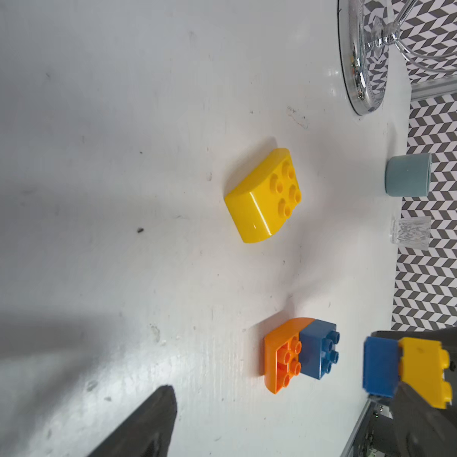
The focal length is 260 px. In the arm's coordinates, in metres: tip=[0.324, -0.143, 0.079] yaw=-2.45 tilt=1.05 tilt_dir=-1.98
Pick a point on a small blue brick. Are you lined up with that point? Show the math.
Small blue brick: at (318, 335)
Spot straight below the gripper: (166, 346)
Gap right in the image ≈ 0.114 m
Gap up in the image ≈ -0.027 m (measured parallel to the ground, though from here the point appears above the landing spot)
Image right, in the arm's axes = (cos(yaw), sin(yaw)) = (cos(-2.45), sin(-2.45)) = (-0.770, -0.638)
Image up, in the arm's axes = (-sin(yaw), cos(yaw)) = (0.638, -0.770)
Move = gap right · image right + gap up · image up = 0.114 · (-0.770, -0.638) + (-0.027) · (0.638, -0.770) = (-0.105, -0.052) m
New position = tip + move = (0.324, -0.143) + (-0.105, -0.052) = (0.219, -0.195) m
Length of the move = √((-0.105)² + (-0.052)²) = 0.117 m
Lined up (within 0.02 m)? 0.117 ≥ 0.02, so no
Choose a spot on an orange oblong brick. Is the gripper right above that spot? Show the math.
Orange oblong brick: at (283, 346)
Spot straight below the gripper: (166, 346)
Gap right in the image ≈ 0.087 m
Gap up in the image ≈ -0.029 m
Image right, in the arm's axes = (cos(yaw), sin(yaw)) = (cos(-2.45), sin(-2.45)) = (-0.770, -0.638)
Image up, in the arm's axes = (-sin(yaw), cos(yaw)) = (0.638, -0.770)
Move = gap right · image right + gap up · image up = 0.087 · (-0.770, -0.638) + (-0.029) · (0.638, -0.770) = (-0.085, -0.033) m
New position = tip + move = (0.324, -0.143) + (-0.085, -0.033) = (0.239, -0.176) m
Length of the move = √((-0.085)² + (-0.033)²) = 0.091 m
Lined up (within 0.02 m)? 0.091 ≥ 0.02, so no
